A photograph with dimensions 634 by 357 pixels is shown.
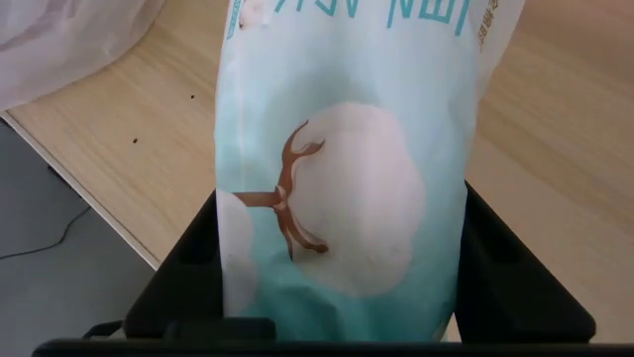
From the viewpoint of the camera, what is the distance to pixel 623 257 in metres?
0.219

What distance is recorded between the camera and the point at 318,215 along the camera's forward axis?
0.250 feet

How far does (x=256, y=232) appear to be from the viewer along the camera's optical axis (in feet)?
0.252

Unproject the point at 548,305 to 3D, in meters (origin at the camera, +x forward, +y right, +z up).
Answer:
(0.068, 0.050, -0.027)

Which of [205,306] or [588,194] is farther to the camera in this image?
[588,194]

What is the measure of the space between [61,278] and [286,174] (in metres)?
1.319

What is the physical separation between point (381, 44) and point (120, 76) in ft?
0.851

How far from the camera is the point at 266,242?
7.7 cm

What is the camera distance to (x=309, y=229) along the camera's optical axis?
0.077 meters

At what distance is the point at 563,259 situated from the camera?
215 mm

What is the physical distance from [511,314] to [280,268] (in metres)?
0.051

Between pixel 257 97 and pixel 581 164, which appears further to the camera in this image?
pixel 581 164

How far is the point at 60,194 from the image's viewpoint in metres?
1.180

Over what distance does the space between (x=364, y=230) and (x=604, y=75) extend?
0.348 metres

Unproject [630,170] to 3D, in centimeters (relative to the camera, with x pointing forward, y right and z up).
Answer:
(24.9, 24.6, 0.6)

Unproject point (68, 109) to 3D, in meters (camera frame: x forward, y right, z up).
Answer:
(0.245, -0.188, 0.052)

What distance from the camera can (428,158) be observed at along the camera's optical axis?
2.92 inches

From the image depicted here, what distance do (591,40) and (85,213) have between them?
139.9 centimetres

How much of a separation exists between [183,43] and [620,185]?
36.8cm

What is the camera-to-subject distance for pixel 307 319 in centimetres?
7.7

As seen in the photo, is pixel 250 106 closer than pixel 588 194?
Yes
